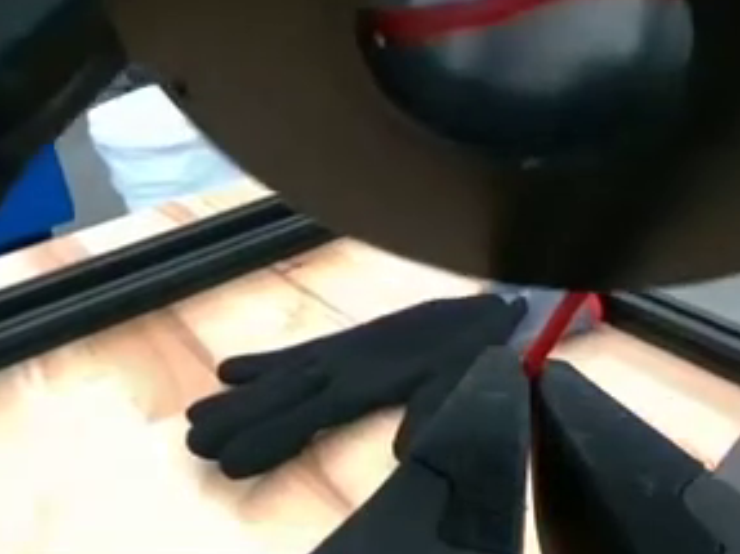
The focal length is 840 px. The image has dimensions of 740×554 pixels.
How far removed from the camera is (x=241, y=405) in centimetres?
40.7

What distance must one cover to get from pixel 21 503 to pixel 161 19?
382mm

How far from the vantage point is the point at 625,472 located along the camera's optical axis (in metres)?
0.071

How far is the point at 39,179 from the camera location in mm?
1790

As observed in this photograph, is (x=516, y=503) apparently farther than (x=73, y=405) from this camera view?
No

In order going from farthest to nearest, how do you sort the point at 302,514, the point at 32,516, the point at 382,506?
the point at 32,516 → the point at 302,514 → the point at 382,506

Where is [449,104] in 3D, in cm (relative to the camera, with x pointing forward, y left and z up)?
(7.1, -0.7, 1.5)

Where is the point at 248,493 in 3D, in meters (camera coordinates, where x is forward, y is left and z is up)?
(0.380, 0.052, -0.095)

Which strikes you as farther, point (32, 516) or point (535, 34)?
point (32, 516)

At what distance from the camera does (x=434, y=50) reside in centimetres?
7.1

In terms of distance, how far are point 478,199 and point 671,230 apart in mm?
17

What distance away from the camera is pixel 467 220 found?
0.076 m

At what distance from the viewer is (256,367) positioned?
44.8cm

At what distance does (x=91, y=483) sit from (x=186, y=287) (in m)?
0.183

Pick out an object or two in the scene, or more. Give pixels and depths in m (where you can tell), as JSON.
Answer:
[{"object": "black glove", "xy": [331, 385], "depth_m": 0.417}, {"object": "red cord", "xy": [560, 318]}]

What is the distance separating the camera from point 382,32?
6.8 centimetres

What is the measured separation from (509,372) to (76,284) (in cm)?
51.9

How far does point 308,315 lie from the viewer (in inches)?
20.32
